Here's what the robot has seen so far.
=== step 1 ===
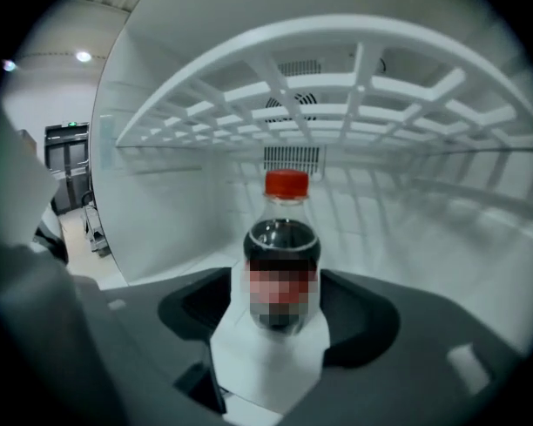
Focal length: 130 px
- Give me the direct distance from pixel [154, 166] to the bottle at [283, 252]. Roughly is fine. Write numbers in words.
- Nine inches.
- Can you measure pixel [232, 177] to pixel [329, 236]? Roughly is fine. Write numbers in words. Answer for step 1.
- Eight inches.
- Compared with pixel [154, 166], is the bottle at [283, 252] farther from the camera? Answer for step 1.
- No.
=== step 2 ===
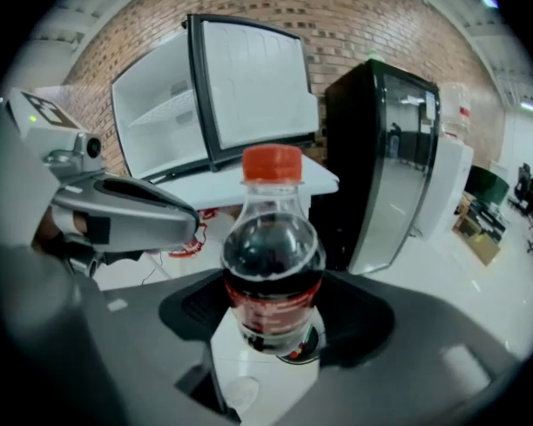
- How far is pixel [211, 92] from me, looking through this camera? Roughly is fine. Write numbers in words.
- Nine inches.
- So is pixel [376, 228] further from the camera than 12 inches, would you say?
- Yes.
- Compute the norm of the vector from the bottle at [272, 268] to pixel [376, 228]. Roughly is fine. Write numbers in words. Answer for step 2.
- Twenty-four inches.
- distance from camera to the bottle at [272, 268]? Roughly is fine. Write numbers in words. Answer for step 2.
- Two inches.
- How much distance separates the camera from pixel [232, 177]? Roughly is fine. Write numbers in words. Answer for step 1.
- Ten inches.
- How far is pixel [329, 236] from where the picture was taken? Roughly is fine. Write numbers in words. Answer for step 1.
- Eight inches.
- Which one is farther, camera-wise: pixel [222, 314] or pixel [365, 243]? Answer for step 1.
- Pixel [365, 243].
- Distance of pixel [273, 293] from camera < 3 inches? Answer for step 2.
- Yes.
